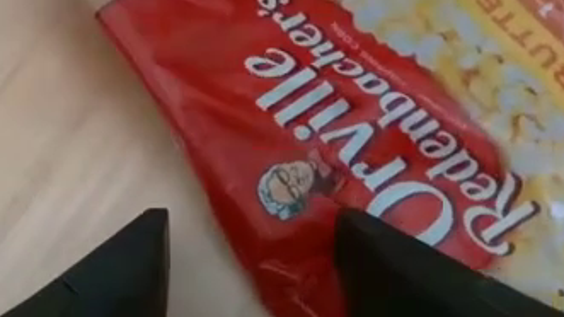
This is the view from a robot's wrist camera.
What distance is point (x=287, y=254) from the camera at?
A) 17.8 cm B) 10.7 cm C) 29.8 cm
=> B)
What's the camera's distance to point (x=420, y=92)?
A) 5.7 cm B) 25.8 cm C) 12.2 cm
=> C)
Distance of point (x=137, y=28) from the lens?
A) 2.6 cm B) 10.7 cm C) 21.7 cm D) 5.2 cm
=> B)
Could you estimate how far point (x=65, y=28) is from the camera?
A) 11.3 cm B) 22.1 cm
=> A)
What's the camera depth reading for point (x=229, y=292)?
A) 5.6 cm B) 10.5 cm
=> B)
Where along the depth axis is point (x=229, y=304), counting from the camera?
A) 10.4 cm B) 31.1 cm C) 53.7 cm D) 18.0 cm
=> A)
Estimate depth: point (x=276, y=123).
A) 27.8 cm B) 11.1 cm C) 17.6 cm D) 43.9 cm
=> B)
